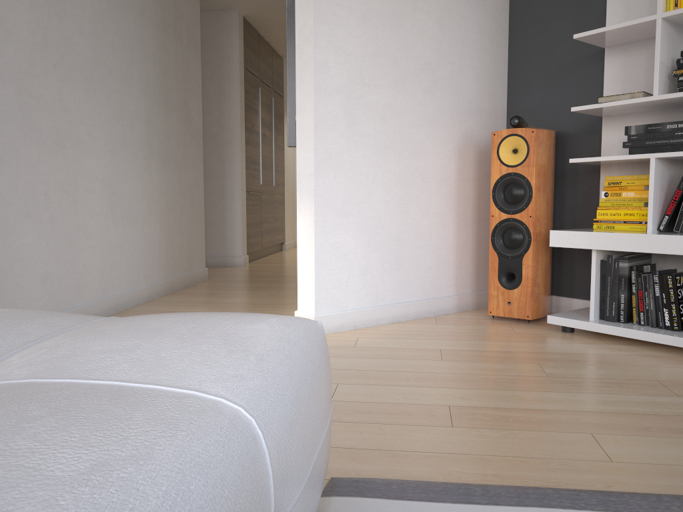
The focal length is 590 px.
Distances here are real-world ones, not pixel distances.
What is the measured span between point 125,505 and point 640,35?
3.14m

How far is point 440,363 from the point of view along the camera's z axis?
2.34 metres

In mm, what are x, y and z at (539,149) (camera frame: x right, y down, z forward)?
(1008, -546, 3014)

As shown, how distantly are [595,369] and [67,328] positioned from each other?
1.93 metres

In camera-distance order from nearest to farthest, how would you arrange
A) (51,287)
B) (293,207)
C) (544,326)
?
(51,287), (544,326), (293,207)

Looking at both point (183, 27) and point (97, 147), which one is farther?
point (183, 27)

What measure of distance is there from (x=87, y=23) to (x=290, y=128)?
1260 millimetres

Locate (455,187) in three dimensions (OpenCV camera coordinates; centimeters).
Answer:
(65, -39, 337)

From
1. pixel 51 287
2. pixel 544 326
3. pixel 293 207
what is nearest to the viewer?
pixel 51 287

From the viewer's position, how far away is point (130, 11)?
3593mm

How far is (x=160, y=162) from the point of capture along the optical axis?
4029 millimetres

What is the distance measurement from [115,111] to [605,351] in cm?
288

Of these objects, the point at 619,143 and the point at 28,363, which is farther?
the point at 619,143

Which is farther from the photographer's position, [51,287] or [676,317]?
[51,287]

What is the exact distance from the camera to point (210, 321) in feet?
3.23

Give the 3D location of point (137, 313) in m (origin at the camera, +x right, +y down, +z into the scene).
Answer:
(-1.18, 0.33, 3.43)

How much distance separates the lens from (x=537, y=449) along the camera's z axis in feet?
5.01

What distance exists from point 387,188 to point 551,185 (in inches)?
35.0

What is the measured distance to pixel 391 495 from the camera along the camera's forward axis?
1.26m

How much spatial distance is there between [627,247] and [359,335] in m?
1.26

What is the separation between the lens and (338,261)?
290 cm

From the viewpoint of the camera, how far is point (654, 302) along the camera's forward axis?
2.62 m

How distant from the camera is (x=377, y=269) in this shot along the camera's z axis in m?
3.05
